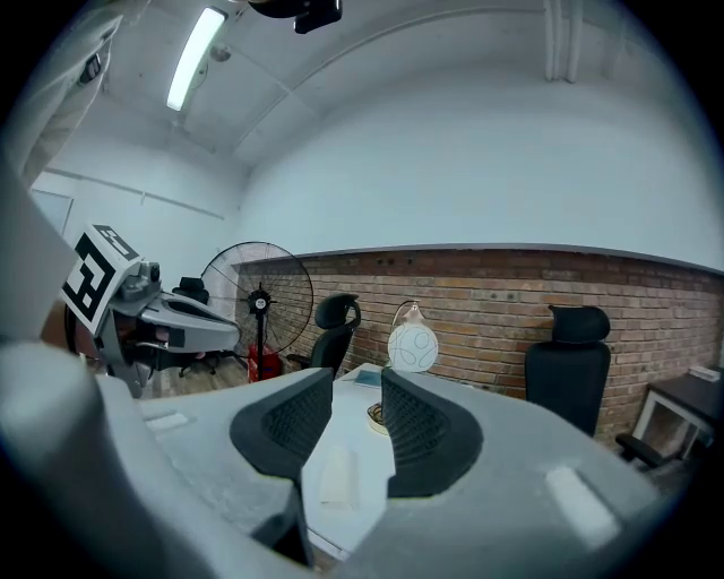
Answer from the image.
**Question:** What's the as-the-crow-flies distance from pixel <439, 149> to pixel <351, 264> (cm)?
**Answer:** around 91.0cm

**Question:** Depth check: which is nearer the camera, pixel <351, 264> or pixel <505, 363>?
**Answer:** pixel <505, 363>

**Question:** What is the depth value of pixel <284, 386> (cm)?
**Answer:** around 7.4cm

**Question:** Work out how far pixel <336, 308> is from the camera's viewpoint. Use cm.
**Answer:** around 78.0cm

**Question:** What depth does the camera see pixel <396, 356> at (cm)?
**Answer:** around 40.1cm

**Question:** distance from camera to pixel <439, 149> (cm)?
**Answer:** around 77.3cm

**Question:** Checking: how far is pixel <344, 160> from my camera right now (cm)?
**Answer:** around 114.3cm

